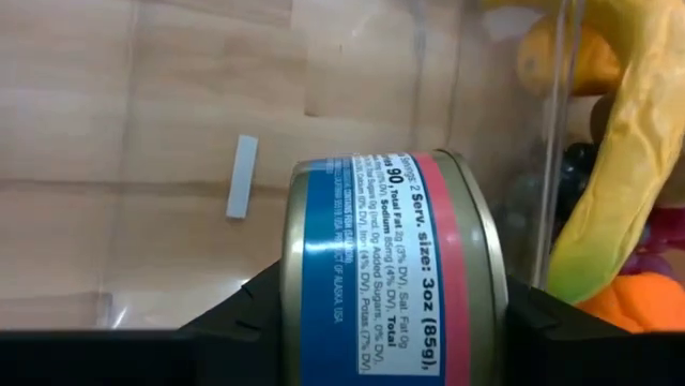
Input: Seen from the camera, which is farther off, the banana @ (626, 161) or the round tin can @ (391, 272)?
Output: the banana
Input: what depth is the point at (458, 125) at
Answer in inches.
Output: 8.3 in
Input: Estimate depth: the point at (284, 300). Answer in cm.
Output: 6.8 cm
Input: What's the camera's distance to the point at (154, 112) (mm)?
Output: 155 mm
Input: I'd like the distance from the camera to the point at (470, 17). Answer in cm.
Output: 21.1 cm
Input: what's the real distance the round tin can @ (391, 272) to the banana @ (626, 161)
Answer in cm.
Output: 11.9 cm
